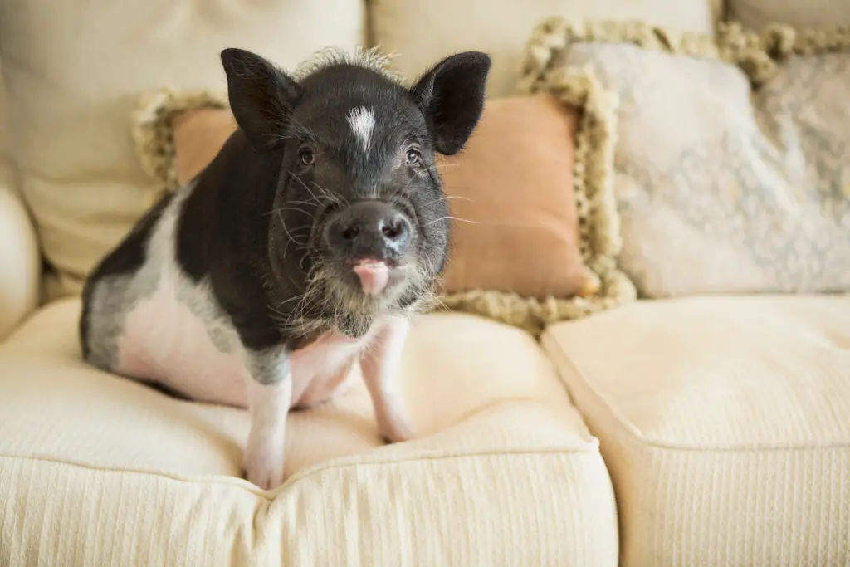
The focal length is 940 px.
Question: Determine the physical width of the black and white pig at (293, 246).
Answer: 20.0 cm

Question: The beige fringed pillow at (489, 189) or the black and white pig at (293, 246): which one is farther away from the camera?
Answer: The beige fringed pillow

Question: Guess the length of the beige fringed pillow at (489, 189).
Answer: 53.9 cm

